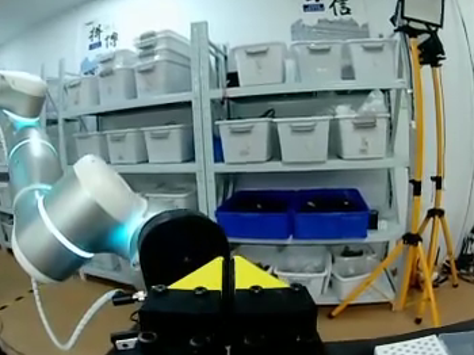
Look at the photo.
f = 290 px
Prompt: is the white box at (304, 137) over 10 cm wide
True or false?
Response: true

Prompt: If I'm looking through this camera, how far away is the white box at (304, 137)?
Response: approx. 139.5 cm

